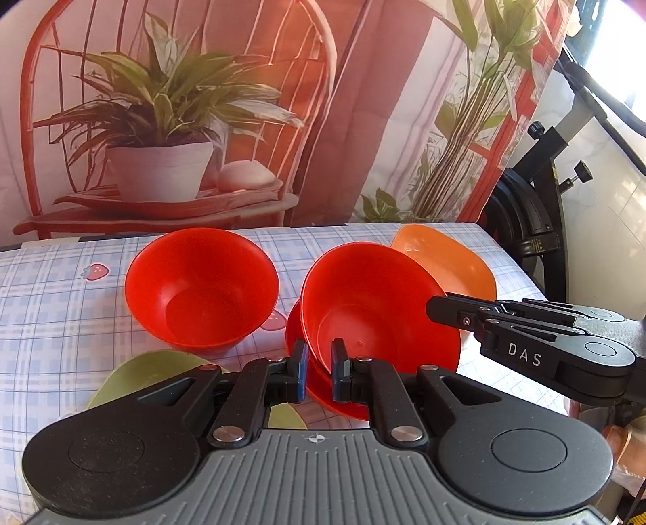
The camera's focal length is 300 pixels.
**Question:** Depth comparison between the held bowl located at (376, 307) and the green plate located at (133, 370): which is farther?
**Answer:** held bowl

**Question:** Distance of the green plate located at (133, 370) relative to point (383, 396), in millimeters? Leave out the unit.
**Answer:** 172

**Question:** Is the distance from the camera to point (94, 157) greater than the distance to point (333, 170)? (yes/no)
**Answer:** No.

**Question:** Pick the farther one: point (407, 276) or point (383, 396).
**Answer:** point (407, 276)

**Question:** How far is point (333, 170) away from point (534, 89), in millimeters? Leave out the unit.
**Answer:** 513

**Question:** Would you say point (348, 398) is behind point (534, 89), depth-wise, from the camera's view? (yes/no)
**Answer:** No.

